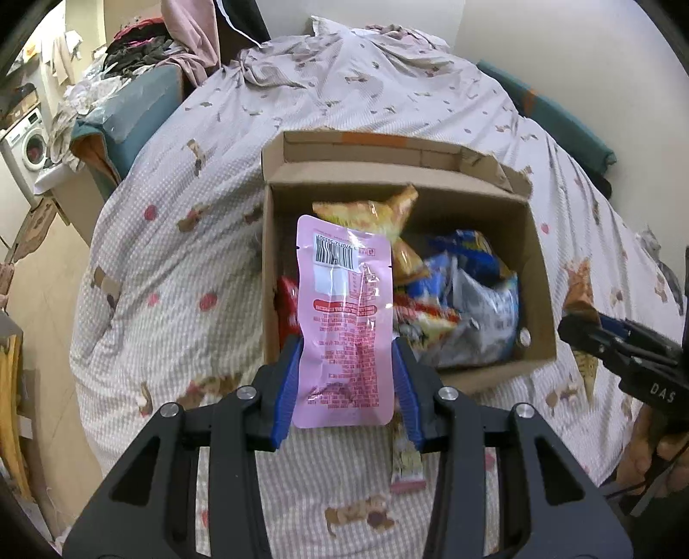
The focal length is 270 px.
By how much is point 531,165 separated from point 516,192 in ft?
1.319

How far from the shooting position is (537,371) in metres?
0.274

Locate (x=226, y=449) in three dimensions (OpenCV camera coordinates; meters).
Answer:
(-0.030, 0.044, 0.052)

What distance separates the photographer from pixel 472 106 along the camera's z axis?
68.1cm

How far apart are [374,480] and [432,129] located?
0.687m

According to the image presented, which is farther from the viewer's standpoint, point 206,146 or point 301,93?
point 301,93

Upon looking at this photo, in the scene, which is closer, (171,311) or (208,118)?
(171,311)

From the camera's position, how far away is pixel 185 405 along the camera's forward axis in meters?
0.214

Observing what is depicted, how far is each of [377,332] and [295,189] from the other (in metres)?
0.149

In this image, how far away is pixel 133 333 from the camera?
10.11 inches

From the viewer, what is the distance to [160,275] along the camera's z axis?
0.963 ft

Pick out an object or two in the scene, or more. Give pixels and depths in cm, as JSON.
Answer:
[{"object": "slim pink stick pack", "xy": [405, 465], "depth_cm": 21.1}, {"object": "soft quilted bedspread", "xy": [181, 258], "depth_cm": 31.0}, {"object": "flat pink pouch", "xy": [345, 318], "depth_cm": 12.1}, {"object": "cardboard box", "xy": [534, 267], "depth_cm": 24.2}]

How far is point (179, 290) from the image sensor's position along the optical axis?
28.8cm

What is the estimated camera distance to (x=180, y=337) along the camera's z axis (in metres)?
0.256

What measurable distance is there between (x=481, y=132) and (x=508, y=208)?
0.501m

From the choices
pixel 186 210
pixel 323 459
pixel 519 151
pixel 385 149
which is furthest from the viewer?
pixel 519 151

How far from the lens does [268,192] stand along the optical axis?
20.5cm

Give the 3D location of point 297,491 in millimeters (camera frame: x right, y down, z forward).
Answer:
(-46, 206, 188)
